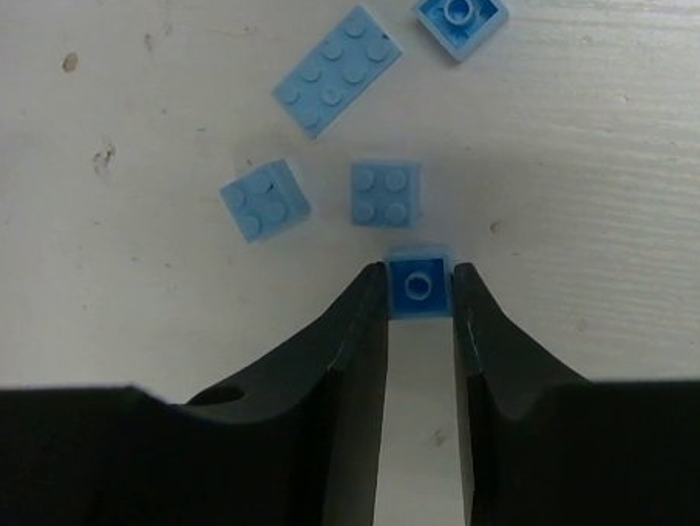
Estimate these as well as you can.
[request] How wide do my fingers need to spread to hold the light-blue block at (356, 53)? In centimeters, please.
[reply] 1.6 cm
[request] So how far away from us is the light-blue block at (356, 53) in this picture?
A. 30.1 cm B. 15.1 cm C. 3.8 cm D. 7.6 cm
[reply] B. 15.1 cm
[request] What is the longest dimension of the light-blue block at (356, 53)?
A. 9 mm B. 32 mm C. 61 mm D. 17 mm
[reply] B. 32 mm
